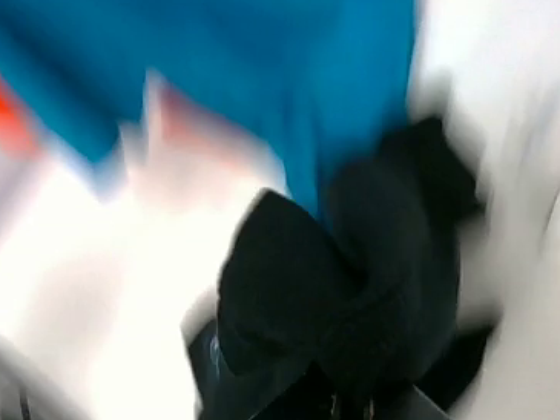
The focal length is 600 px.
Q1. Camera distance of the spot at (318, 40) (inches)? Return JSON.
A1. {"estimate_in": 23.7}

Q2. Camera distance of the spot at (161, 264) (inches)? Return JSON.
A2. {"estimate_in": 25.0}

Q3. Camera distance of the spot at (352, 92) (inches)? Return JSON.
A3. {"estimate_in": 23.1}

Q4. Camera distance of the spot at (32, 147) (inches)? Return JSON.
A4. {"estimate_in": 31.3}

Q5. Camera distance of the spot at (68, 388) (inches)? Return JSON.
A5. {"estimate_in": 24.5}

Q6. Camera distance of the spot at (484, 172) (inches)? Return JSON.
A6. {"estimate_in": 20.6}

